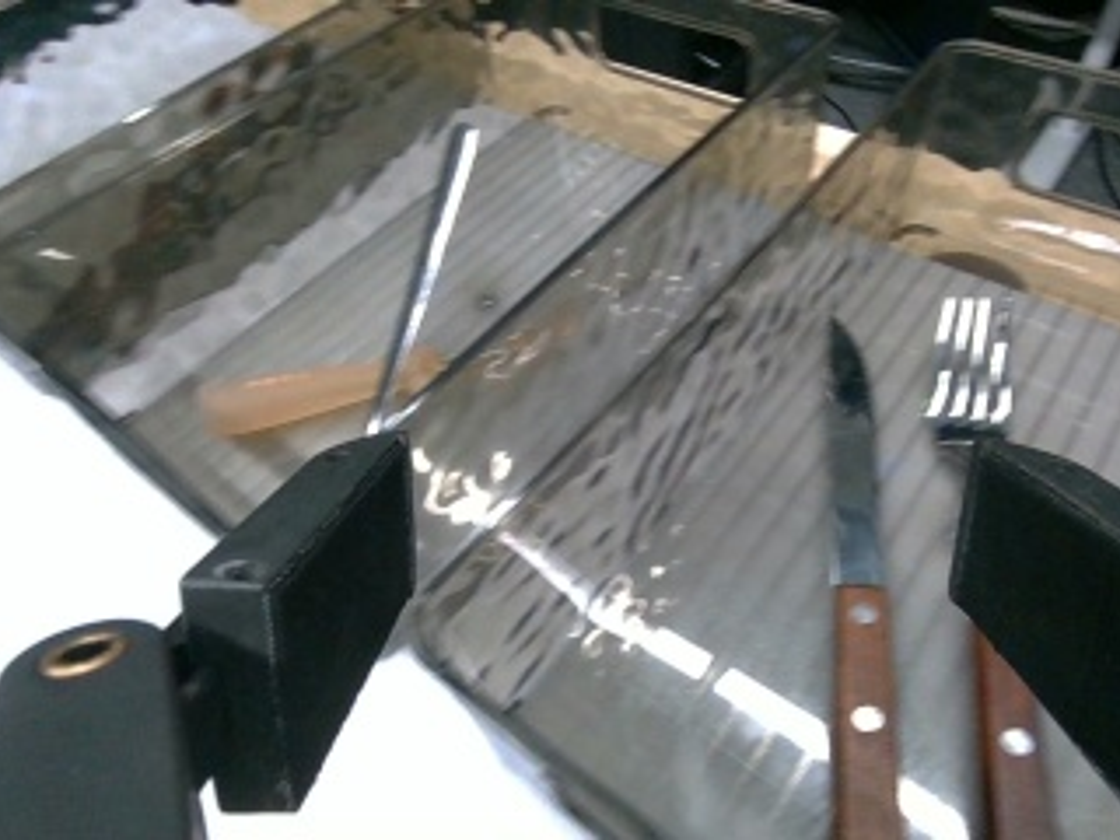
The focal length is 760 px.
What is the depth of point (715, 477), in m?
0.243
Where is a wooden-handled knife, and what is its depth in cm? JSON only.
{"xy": [862, 715], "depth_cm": 18.7}
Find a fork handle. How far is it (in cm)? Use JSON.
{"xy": [1020, 796], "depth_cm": 17.0}
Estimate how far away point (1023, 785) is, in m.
0.171
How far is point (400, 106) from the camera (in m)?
0.331
